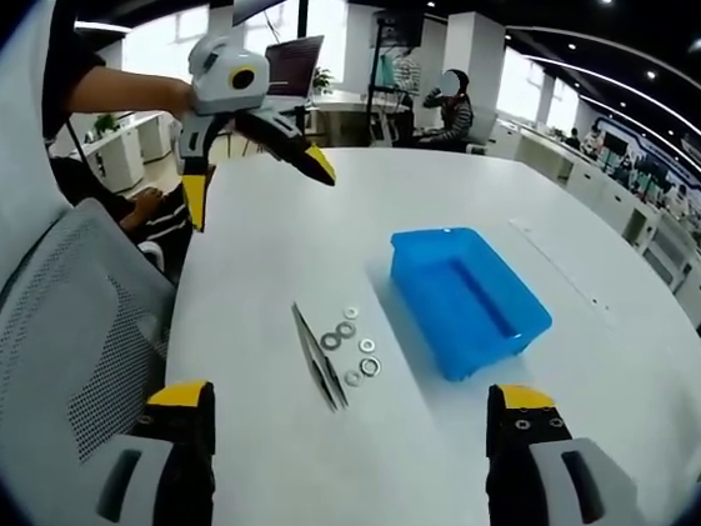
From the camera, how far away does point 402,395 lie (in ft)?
0.659

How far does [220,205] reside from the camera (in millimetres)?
426

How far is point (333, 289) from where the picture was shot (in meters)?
0.291

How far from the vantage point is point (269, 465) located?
5.73 inches

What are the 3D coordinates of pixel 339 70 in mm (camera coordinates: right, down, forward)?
(-188, -3081, 3406)

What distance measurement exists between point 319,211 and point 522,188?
24.95 inches

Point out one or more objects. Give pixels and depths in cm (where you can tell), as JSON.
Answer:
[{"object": "grey mesh chair", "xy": [54, 365]}, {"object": "blue plastic container", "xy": [466, 291], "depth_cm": 29.9}]

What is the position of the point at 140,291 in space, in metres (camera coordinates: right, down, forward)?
(-0.234, 0.030, 0.225)

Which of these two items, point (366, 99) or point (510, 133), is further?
point (510, 133)

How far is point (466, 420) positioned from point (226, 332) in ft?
0.777

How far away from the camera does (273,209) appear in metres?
0.420

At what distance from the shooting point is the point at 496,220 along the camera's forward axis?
1.499ft

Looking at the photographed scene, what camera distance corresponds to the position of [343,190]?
0.492 meters

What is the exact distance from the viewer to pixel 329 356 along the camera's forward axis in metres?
0.227

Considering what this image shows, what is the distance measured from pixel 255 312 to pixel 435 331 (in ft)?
0.587

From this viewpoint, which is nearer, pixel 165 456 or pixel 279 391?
pixel 165 456

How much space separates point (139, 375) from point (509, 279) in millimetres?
406

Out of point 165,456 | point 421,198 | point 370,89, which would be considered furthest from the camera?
point 370,89
